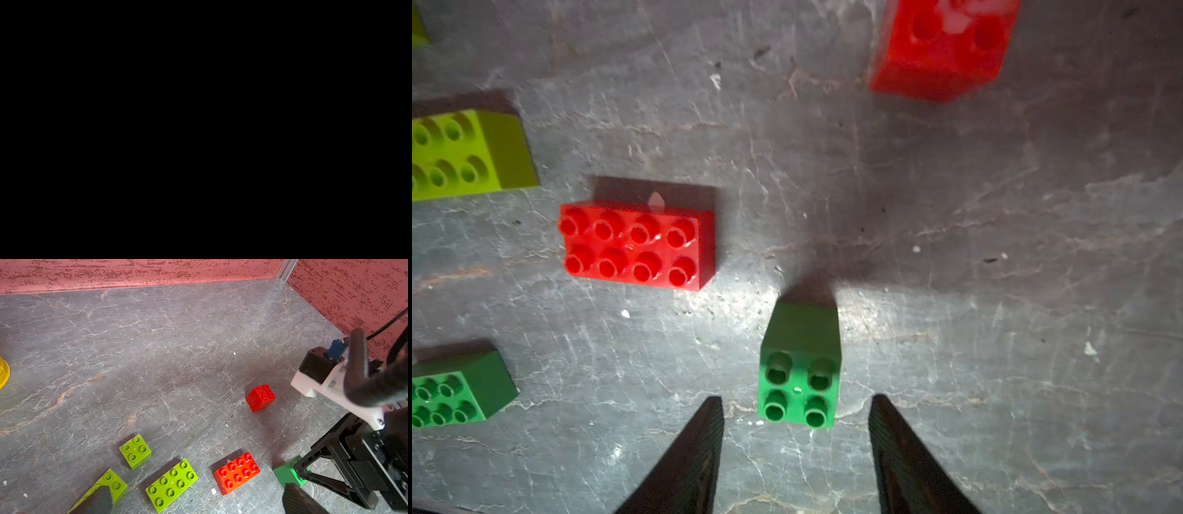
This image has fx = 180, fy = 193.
<question>Give me the depth of point <176, 310>. (Unit: mm) Return JSON.</question>
<answer>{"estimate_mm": 468}</answer>
<question>Determine whether the lime oblong brick near <171, 484> is positioned farther from the camera than point <93, 276>. Return JSON.</question>
<answer>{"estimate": false}</answer>
<question>Seen from the camera, which is farther off, point <237, 291> or the table near <165, 346>? Return JSON.</question>
<answer>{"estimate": "point <237, 291>"}</answer>
<question>In terms of distance from the camera, does point <101, 509> exceed point <55, 305>? Return JSON.</question>
<answer>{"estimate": false}</answer>
